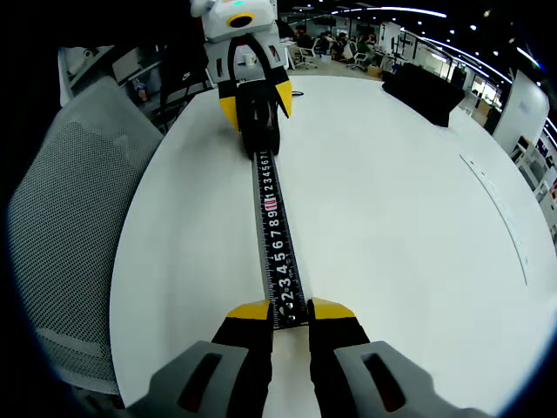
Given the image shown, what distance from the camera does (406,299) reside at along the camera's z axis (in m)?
0.117

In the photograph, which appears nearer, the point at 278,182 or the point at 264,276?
the point at 264,276

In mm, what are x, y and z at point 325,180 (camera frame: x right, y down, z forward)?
(43, -35, 192)

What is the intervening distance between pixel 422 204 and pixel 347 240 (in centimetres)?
11.1

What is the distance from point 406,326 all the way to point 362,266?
67mm

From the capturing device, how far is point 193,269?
5.56 inches

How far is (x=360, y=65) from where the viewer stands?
10.822 feet

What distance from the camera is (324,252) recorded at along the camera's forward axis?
0.481ft

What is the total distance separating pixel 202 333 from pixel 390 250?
0.564 ft

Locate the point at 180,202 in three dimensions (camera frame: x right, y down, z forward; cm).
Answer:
(-11.9, -1.3, 18.5)

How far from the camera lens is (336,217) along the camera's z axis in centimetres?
16.5

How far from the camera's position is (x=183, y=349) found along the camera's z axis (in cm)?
10.1

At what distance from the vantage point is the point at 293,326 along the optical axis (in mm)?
106

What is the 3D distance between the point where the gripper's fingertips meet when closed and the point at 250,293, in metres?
0.031

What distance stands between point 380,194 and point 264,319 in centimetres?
16.7

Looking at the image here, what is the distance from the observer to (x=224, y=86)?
6.82 inches

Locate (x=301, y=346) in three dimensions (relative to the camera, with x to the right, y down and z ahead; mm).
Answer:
(11, 93, 106)

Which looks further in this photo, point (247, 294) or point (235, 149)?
point (235, 149)

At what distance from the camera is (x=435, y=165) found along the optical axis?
20.9 centimetres

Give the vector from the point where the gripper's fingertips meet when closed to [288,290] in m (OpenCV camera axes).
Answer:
(-0.002, -0.008, -0.003)

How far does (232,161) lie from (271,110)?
0.264 ft

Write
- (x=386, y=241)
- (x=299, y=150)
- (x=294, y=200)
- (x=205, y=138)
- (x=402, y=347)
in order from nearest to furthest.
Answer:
(x=402, y=347) → (x=386, y=241) → (x=294, y=200) → (x=299, y=150) → (x=205, y=138)

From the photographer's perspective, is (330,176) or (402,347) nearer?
(402,347)

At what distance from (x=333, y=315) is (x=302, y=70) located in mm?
4310

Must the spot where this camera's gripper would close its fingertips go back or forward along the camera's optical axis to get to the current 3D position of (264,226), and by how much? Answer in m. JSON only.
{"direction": "forward", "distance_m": 0.028}

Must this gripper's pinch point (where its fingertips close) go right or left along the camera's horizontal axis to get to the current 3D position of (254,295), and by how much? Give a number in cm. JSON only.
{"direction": "left", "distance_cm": 2.7}

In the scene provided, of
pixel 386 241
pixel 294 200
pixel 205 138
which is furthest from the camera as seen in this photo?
pixel 205 138
